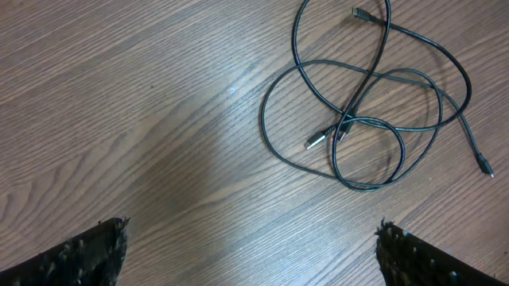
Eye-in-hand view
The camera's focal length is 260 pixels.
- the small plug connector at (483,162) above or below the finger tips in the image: above
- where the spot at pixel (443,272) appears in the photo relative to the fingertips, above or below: below
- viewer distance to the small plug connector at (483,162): 36.9 centimetres
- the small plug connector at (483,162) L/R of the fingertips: right
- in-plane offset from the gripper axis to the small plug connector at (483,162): right: 32.9 centimetres / down: 11.5 centimetres
